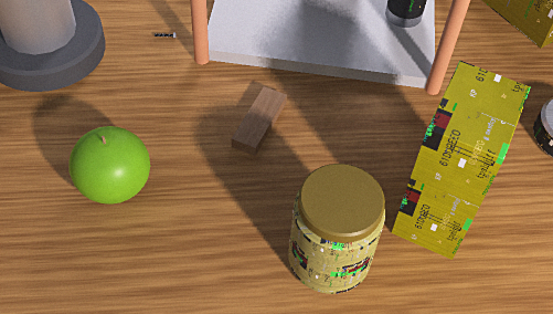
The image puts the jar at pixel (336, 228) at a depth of 59 centimeters.
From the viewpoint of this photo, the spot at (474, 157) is 57 centimeters away.
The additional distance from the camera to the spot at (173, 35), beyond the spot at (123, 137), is 18 centimeters.
